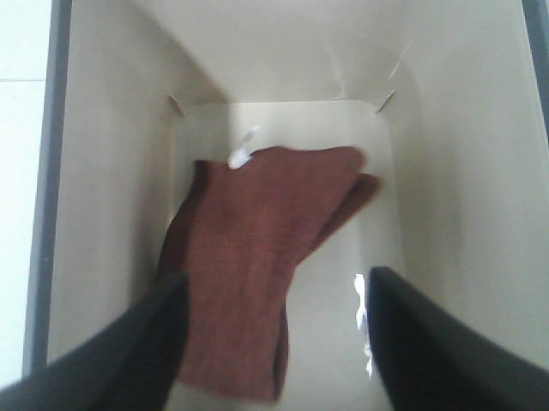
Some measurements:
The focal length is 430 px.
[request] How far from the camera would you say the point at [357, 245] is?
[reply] 39.9 centimeters
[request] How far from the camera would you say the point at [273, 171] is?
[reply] 37.6 centimeters
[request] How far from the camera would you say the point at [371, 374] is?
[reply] 37.5 centimeters
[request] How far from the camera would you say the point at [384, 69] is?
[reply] 38.0 centimeters
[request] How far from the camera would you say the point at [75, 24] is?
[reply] 22.9 centimeters
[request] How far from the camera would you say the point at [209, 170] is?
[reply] 39.6 centimeters
